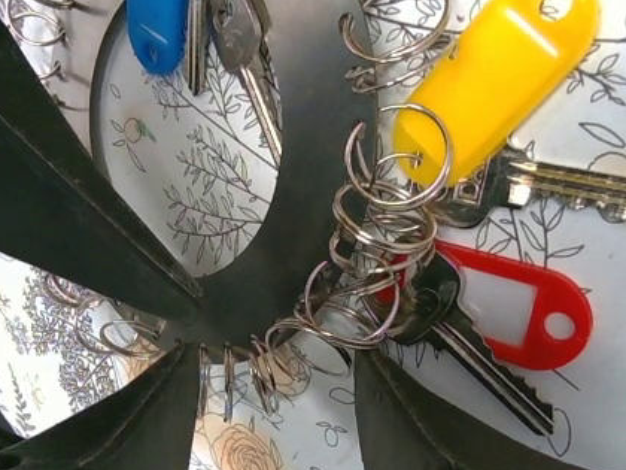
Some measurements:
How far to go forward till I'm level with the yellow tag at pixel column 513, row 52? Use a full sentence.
Counting only the direction the gripper points, the yellow tag at pixel column 513, row 52 is ahead of the jaw tips by 0.9 inches.

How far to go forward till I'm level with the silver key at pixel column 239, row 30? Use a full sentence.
Counting only the direction the gripper points, the silver key at pixel column 239, row 30 is ahead of the jaw tips by 2.6 inches.

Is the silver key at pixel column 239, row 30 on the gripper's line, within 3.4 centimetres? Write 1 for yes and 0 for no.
0

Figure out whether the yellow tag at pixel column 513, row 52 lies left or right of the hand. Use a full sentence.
From the hand's current position, the yellow tag at pixel column 513, row 52 is to the right.

